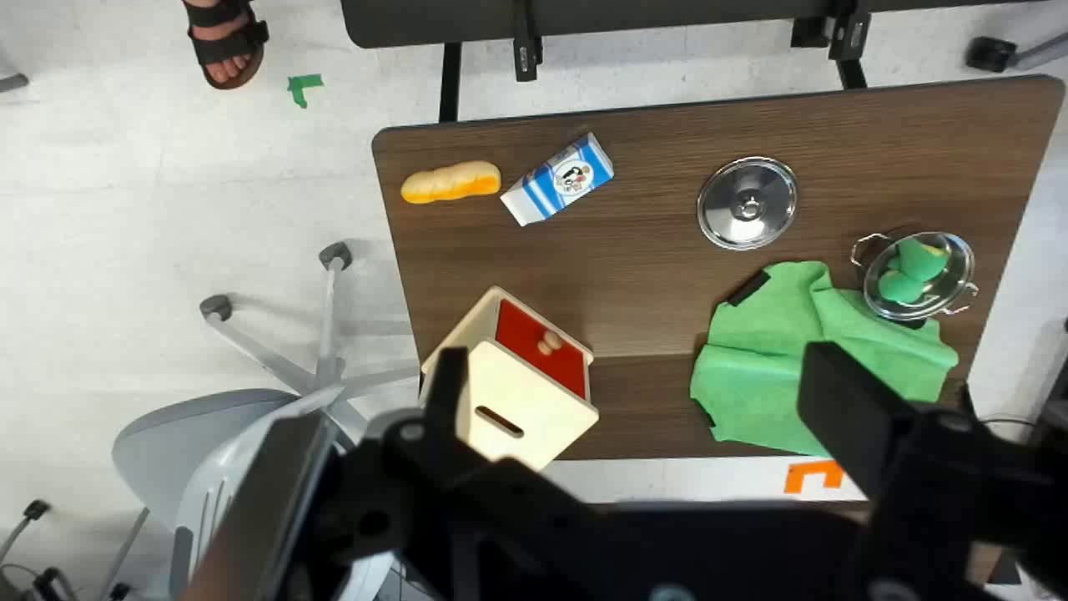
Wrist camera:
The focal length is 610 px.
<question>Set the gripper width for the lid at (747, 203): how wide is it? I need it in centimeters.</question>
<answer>9.7 cm</answer>
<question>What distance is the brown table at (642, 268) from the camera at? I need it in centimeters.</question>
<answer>65.4 cm</answer>
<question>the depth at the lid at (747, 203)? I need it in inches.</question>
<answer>24.0 in</answer>
